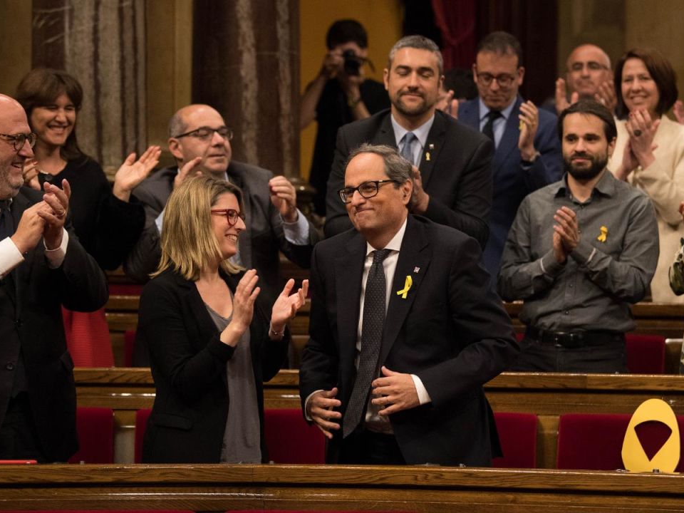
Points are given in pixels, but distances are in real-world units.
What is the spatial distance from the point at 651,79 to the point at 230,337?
3.85 m

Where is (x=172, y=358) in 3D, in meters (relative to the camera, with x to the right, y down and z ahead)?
(-0.41, 0.25, 6.24)

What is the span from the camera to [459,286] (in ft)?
20.0

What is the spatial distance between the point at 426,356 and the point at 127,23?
16.8 ft

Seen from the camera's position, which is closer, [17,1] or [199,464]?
[199,464]

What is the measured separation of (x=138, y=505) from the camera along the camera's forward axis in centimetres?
542

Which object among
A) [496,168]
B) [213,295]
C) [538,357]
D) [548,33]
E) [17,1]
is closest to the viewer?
[213,295]

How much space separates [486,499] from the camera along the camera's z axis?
5373 mm

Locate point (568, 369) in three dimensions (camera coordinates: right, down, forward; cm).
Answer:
(70, 35, 793)

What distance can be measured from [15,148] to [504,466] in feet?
5.85

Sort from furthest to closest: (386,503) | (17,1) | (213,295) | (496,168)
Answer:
1. (17,1)
2. (496,168)
3. (213,295)
4. (386,503)

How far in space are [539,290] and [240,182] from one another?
109 centimetres

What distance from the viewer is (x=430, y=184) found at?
796 centimetres

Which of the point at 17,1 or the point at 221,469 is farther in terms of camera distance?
the point at 17,1

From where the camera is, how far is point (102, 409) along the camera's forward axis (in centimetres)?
749

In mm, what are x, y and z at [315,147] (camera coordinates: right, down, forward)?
(-140, -573, 13517)

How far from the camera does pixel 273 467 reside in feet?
18.0

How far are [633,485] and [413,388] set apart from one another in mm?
750

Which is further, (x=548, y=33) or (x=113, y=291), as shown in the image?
(x=548, y=33)

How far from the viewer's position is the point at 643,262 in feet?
25.9

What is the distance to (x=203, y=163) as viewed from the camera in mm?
8245

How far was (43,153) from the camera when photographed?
828cm

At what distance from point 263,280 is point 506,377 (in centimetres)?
100
